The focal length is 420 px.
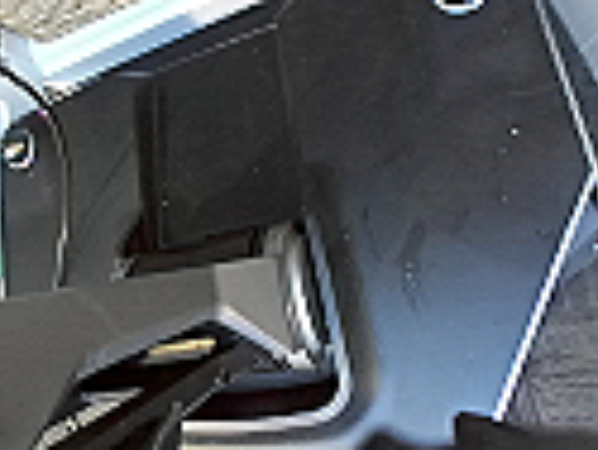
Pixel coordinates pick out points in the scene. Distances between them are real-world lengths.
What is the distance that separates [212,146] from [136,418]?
36.3 centimetres

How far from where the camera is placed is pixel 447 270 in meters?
0.379

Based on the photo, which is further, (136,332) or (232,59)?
(232,59)

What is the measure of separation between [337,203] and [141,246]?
0.223m

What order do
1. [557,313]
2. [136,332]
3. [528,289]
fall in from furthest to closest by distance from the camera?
[557,313] → [528,289] → [136,332]

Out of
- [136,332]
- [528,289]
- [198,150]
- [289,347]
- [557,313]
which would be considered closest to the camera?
[136,332]

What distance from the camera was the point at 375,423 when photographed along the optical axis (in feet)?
1.223

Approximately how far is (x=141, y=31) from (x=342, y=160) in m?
0.507

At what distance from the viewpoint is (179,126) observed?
0.507 m

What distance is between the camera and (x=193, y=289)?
22.0cm

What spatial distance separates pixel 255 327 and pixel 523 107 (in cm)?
29.7

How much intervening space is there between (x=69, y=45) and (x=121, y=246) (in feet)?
1.624

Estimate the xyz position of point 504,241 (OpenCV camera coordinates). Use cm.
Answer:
(17.0, 1.4, 37.3)

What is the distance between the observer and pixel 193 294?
0.219 meters

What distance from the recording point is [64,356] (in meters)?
0.131

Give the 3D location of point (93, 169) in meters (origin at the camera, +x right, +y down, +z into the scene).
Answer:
(-0.253, -0.068, 0.487)

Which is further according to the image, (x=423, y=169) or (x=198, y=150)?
(x=198, y=150)

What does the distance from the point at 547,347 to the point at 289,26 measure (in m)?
0.575

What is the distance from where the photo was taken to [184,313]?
207 mm

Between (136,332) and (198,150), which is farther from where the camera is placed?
(198,150)

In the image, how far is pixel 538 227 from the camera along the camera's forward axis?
1.209 feet

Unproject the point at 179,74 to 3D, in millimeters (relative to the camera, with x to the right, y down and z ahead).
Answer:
(-155, -195, 527)

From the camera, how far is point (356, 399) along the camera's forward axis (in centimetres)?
37.8
